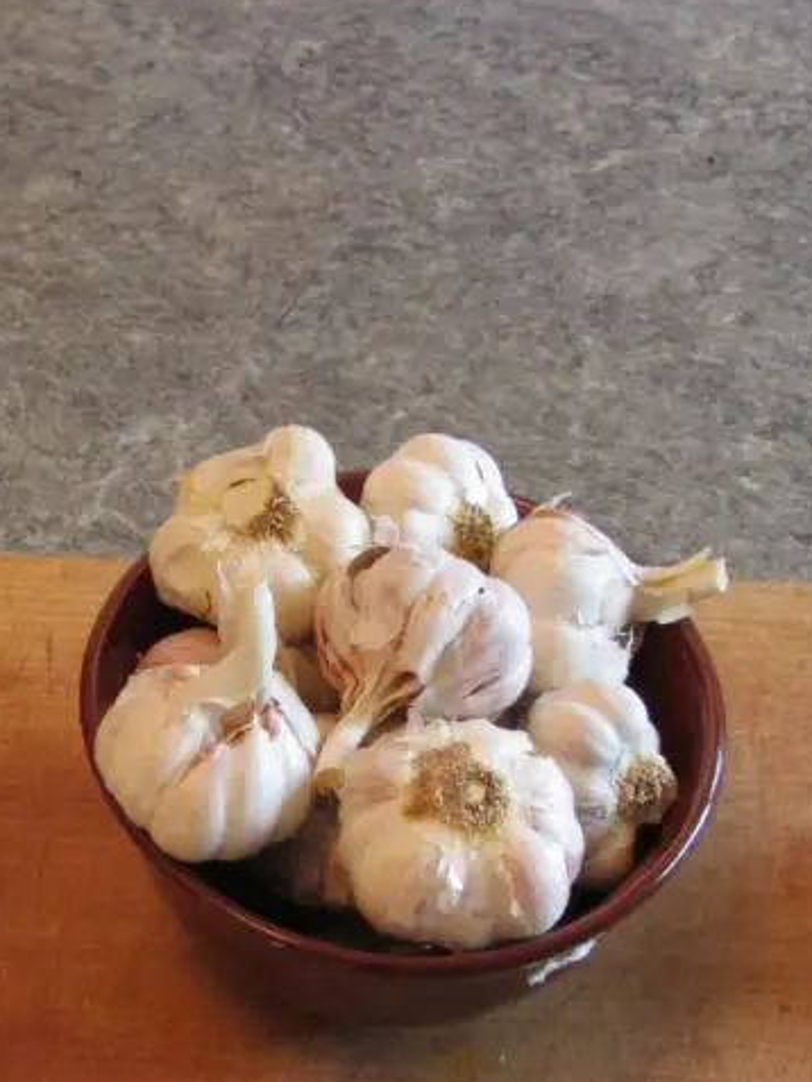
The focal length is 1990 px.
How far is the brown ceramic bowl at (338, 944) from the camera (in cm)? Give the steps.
Endpoints: (80, 733), (719, 802)
Actual size ≈ 19.1 cm
Apparent size = sqrt((719 - 80)^2 + (802 - 733)^2) = 643 px
Depth = focal length * actual size / apparent size = 1990 * 19.1 / 643 = 59.1 cm
